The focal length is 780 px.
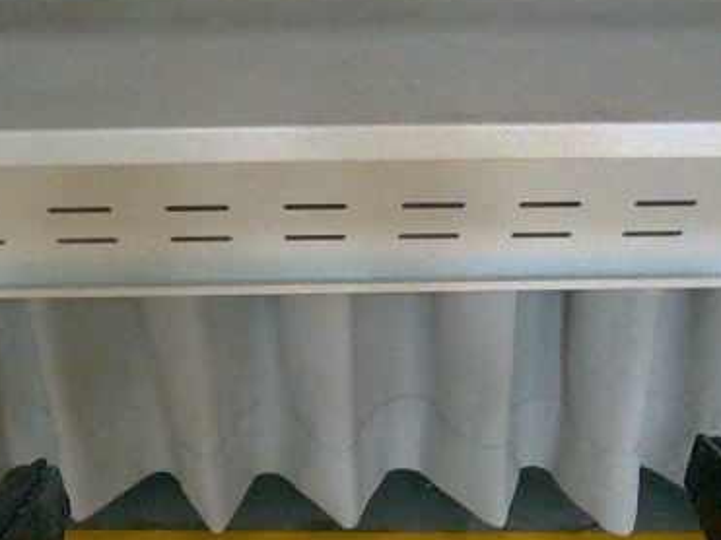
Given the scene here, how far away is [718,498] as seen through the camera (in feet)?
0.320

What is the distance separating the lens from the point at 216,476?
2.410ft

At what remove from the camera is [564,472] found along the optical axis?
77.3 centimetres

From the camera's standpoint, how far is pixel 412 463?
77.6 cm

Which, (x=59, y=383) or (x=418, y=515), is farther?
(x=418, y=515)

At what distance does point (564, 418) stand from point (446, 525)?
162 mm

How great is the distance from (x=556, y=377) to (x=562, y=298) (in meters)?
0.091

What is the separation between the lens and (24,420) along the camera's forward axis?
0.744 metres

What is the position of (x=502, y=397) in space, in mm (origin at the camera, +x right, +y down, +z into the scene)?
(130, 118, 730)

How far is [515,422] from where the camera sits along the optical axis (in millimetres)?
797

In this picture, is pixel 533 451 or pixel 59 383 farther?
pixel 533 451

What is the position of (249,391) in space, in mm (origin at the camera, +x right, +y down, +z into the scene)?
(-109, 119, 750)

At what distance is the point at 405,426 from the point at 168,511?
261 millimetres

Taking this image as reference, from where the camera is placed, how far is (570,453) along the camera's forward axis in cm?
77.9

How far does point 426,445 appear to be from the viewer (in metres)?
0.785

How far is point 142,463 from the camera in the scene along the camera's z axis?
0.747 m

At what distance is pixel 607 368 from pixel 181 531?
444mm

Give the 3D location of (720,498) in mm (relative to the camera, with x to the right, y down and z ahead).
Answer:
(43, 28, 97)

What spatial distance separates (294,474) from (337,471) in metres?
0.043

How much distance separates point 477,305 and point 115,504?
422 millimetres
